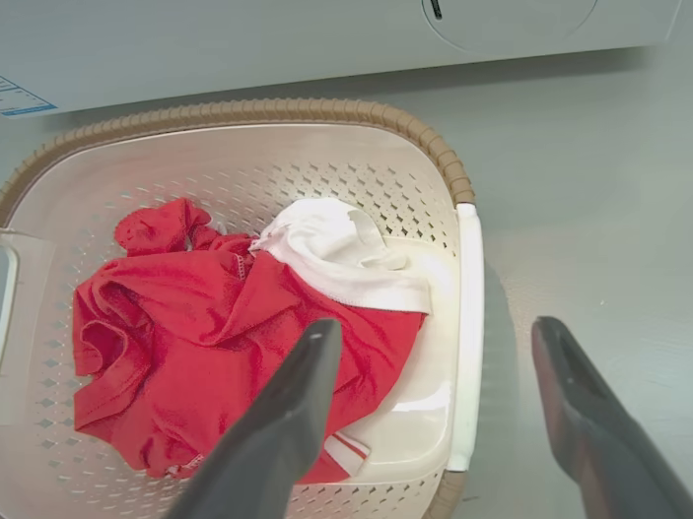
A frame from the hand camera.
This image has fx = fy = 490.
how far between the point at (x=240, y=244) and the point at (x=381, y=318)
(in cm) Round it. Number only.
11
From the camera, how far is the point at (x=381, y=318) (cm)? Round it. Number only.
32
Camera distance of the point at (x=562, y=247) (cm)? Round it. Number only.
34
